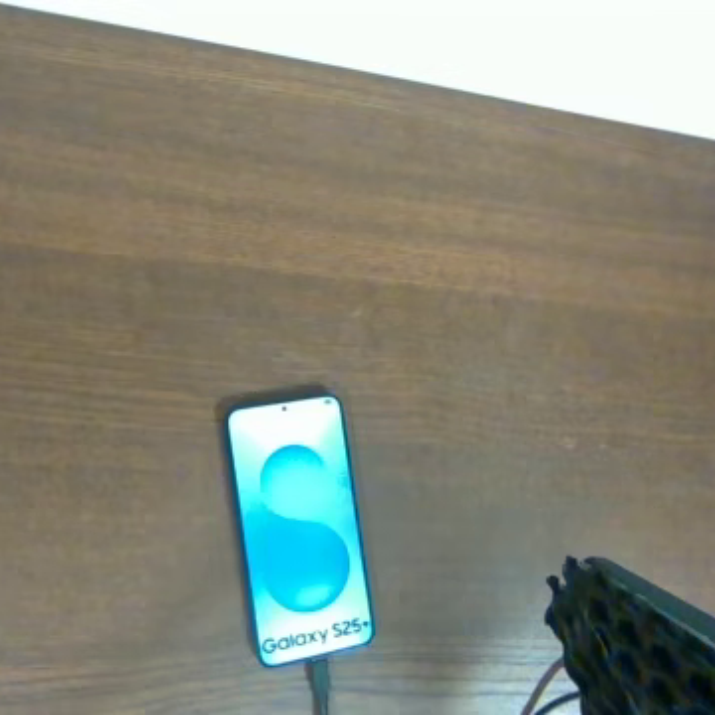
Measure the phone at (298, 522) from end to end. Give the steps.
True size ≈ 15.8 cm
Edge pixels: (281, 398), (317, 656)
Size in pixels = √((317 - 281)² + (656 - 398)²) = 260 px
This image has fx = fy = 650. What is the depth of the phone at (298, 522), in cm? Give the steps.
Distance = focal length × true size / size in pixels = 650 × 15.8 / 260 = 39.5 cm
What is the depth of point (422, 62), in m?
0.44
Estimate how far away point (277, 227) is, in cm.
42.2
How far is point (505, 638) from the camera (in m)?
0.43
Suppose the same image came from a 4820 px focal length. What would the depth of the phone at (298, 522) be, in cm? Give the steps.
Distance = focal length × true size / size in pixels = 4820 × 15.8 / 260 = 292.9 cm
